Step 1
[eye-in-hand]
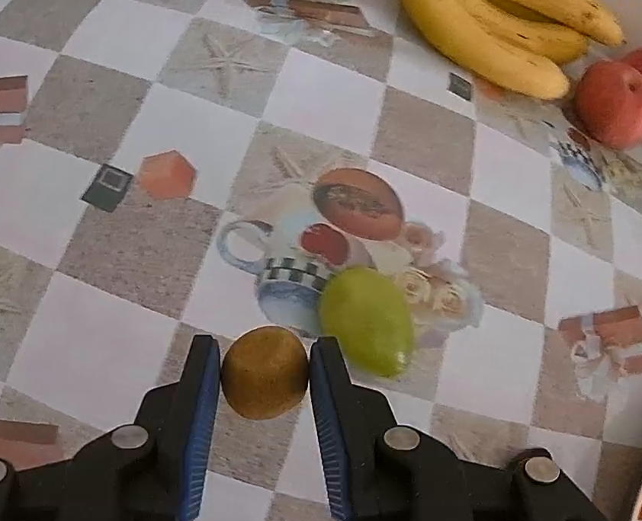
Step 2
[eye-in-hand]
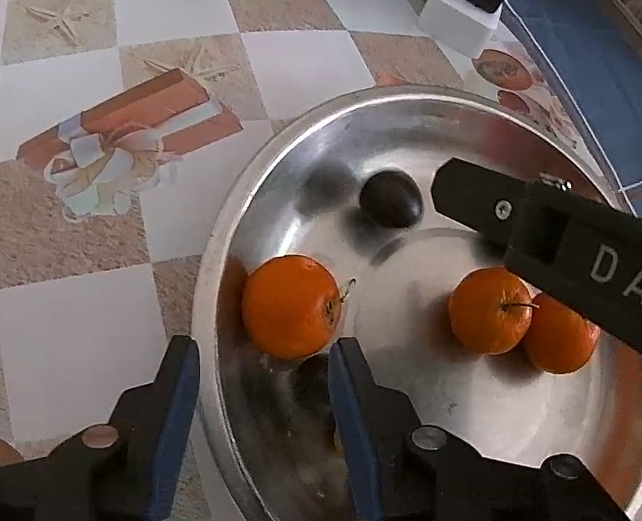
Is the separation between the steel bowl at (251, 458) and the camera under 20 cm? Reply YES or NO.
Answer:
YES
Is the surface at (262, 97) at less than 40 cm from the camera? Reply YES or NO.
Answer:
YES
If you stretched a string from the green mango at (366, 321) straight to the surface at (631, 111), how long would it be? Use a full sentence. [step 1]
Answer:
A string stretched from the green mango at (366, 321) to the surface at (631, 111) would measure 28 cm.
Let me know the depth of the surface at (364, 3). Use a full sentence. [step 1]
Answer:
The distance from the camera to the surface at (364, 3) is 32 cm.
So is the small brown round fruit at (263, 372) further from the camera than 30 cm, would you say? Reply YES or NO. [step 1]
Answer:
NO
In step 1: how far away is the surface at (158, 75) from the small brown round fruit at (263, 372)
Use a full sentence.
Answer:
From the small brown round fruit at (263, 372) to the surface at (158, 75) it is 20 cm.
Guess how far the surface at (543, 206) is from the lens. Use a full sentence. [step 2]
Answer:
The camera sees the surface at (543, 206) at a depth of 7 cm.
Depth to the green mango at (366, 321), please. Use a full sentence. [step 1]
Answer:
The depth of the green mango at (366, 321) is 20 cm.
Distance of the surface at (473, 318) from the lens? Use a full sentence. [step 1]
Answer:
From where the picture was taken, the surface at (473, 318) is about 25 cm away.
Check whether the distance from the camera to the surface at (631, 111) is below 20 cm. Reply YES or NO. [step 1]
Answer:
NO
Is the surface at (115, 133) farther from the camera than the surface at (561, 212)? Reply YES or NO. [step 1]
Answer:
NO
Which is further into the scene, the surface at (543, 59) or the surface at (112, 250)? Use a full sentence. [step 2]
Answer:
Of the surface at (543, 59) and the surface at (112, 250), the one sitting further away is the surface at (543, 59).
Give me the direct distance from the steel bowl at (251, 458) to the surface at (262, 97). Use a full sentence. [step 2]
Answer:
The actual distance between the steel bowl at (251, 458) and the surface at (262, 97) is close to 16 cm.
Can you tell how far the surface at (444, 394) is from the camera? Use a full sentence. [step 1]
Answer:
Seen from the camera, the surface at (444, 394) lies at a depth of 23 cm.
